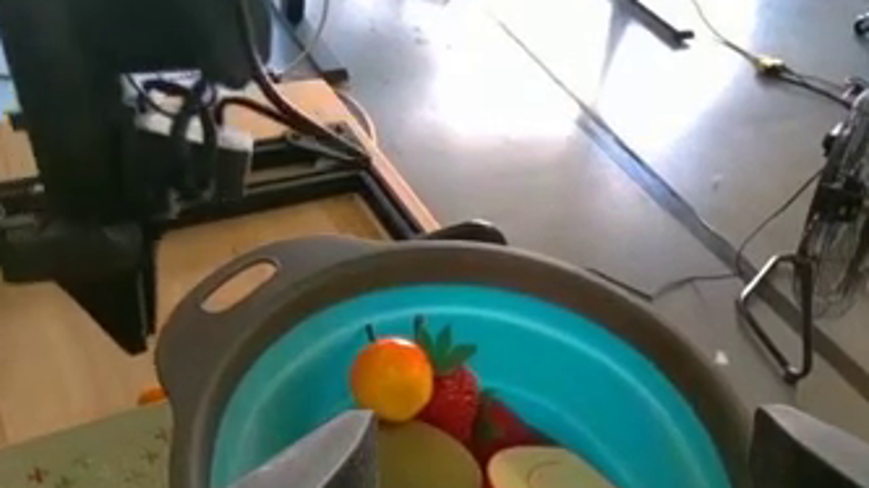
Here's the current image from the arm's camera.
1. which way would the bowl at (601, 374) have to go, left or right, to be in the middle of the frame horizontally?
Left.
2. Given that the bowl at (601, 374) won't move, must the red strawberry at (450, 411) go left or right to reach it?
Right.
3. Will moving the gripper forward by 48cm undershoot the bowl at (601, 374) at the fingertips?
No.
